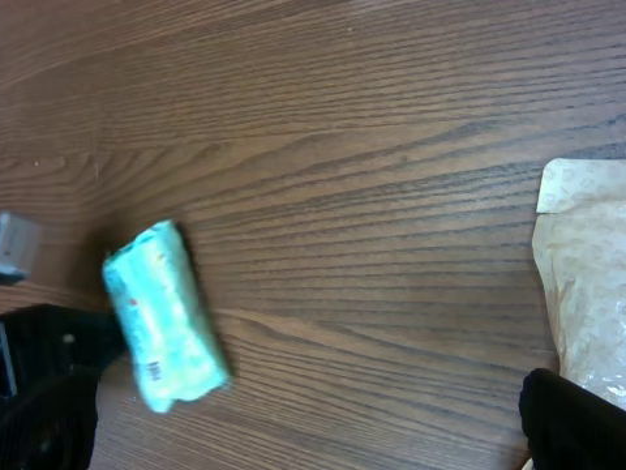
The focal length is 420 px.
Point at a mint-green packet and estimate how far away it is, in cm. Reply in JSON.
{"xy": [180, 367], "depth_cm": 30.1}
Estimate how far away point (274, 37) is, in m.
0.290
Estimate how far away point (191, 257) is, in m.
0.322
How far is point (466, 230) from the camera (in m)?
0.231
